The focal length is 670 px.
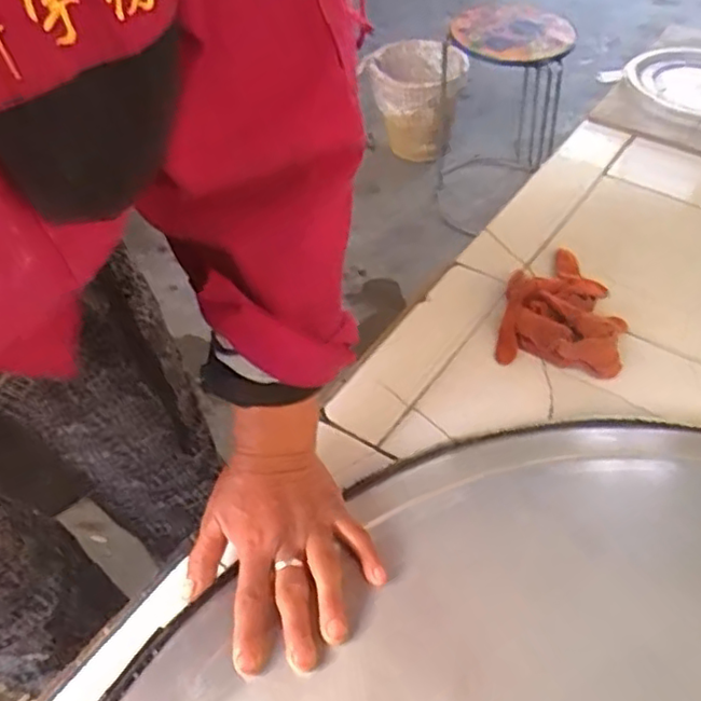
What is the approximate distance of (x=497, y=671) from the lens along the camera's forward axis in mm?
375

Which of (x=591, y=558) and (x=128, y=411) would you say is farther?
(x=128, y=411)

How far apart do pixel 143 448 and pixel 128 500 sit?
0.070m

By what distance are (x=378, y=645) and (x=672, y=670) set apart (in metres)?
0.181

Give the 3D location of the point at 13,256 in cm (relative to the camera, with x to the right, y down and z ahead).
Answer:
(-10.8, -2.8, 24.6)

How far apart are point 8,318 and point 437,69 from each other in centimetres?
160.5

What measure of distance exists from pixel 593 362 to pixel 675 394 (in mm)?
91

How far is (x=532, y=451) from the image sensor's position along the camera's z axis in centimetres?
51.9

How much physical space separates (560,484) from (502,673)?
0.523 feet

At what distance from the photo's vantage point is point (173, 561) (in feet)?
1.699

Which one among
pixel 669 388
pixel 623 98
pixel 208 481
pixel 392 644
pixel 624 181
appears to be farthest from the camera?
pixel 623 98

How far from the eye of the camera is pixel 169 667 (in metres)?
0.439

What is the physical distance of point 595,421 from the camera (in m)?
0.545

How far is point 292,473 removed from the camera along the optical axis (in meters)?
0.495

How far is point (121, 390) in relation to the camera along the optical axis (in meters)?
0.595

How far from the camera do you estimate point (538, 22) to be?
1492mm

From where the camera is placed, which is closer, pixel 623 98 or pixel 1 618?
pixel 1 618

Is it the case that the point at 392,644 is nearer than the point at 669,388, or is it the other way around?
the point at 392,644

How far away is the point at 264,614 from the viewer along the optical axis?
439mm

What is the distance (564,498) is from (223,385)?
25.9 centimetres

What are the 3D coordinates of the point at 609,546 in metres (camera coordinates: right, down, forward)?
(0.179, 0.135, 0.426)

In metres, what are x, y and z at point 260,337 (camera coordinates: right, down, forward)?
(-0.052, -0.005, 0.426)

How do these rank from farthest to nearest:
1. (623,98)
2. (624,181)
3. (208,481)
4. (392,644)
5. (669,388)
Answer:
1. (623,98)
2. (624,181)
3. (208,481)
4. (669,388)
5. (392,644)
